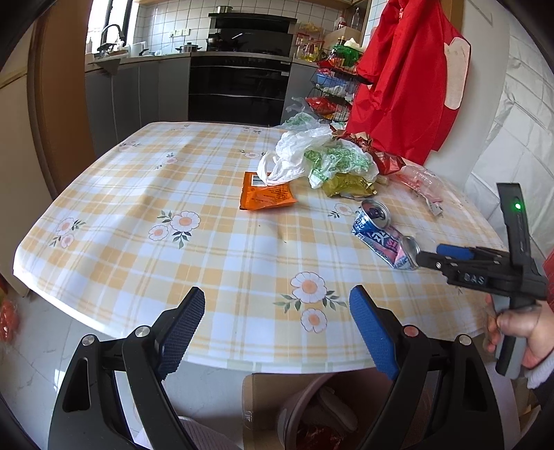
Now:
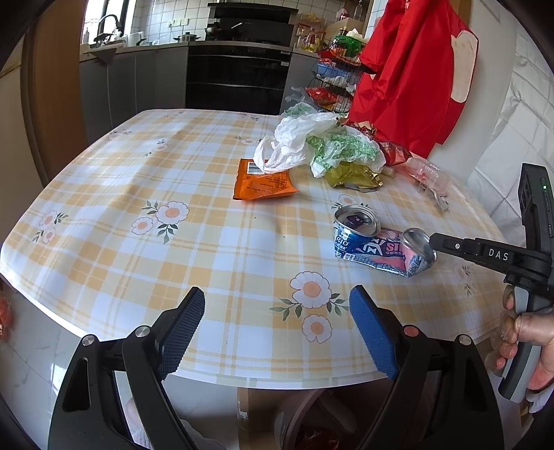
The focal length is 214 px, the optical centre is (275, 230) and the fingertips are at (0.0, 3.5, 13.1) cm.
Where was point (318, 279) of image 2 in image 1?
[315, 278]
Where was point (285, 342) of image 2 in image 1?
[286, 331]
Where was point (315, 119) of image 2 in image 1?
[313, 135]
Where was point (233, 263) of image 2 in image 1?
[240, 265]
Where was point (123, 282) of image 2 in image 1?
[143, 282]
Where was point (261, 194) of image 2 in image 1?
[264, 204]
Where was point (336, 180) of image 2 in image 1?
[333, 190]
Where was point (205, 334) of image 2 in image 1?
[217, 324]
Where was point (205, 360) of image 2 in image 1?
[217, 347]
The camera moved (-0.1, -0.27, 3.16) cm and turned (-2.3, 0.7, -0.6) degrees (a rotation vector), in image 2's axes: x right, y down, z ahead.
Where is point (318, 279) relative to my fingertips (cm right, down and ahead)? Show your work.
In image 1: (315, 278)
Lens distortion: too large to triangulate
Depth by eye ≈ 19.7 cm
Right of the camera ≈ 4.1 cm
Down from the camera ≈ 4.7 cm
Offset = (right, down, depth) − fingertips = (4.1, 4.7, 19.7) − (0.0, 3.5, 13.1) = (4.1, 1.2, 6.6) cm
Would the fingertips close on that exact spot? no
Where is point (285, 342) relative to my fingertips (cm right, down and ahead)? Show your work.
In image 1: (286, 331)
Lens distortion: too large to triangulate
Depth by eye ≈ 15.0 cm
Right of the camera ≈ 0.7 cm
Down from the camera ≈ 8.8 cm
Offset = (right, down, depth) − fingertips = (0.7, 8.8, 15.0) − (0.0, 3.5, 13.1) = (0.7, 5.3, 1.9) cm
Would the fingertips close on that exact spot? no
